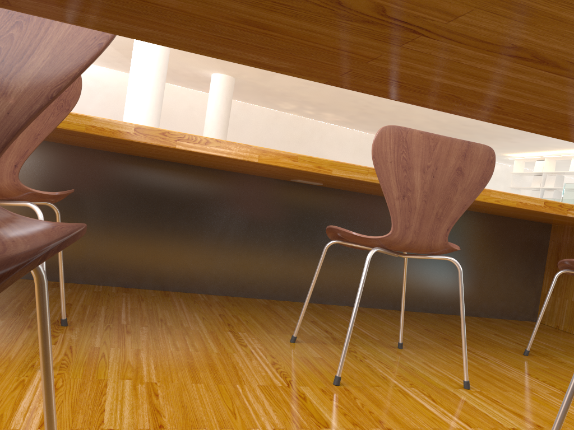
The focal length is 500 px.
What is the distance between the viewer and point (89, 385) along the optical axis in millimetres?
1063

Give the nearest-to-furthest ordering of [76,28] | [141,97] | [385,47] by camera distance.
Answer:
[385,47] < [76,28] < [141,97]

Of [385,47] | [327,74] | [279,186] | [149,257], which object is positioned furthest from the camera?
[279,186]

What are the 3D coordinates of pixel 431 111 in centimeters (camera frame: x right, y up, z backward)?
(259, 186, -891)

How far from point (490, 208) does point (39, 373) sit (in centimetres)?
178

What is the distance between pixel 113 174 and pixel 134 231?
0.25m

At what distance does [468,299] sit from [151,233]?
1669 mm

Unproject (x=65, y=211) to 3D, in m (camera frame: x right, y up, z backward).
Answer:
(-0.90, 0.01, -2.01)

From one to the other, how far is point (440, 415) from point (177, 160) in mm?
1319

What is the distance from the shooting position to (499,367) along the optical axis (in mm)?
1702

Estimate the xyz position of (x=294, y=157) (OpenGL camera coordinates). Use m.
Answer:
(0.02, 0.18, -1.53)

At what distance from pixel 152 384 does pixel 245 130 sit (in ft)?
32.4

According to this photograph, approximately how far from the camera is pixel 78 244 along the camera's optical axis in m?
2.03

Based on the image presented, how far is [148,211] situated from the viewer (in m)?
2.11

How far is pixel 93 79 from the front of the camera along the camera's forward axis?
9.74 meters

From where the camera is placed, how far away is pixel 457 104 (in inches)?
18.0

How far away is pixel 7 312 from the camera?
150 cm

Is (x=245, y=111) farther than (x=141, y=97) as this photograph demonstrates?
Yes

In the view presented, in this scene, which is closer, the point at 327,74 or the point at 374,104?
the point at 327,74

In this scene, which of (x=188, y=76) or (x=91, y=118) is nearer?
(x=91, y=118)

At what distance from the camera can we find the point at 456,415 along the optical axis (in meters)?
1.20

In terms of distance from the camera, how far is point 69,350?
1.25 meters

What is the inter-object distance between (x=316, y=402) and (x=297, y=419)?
119 millimetres
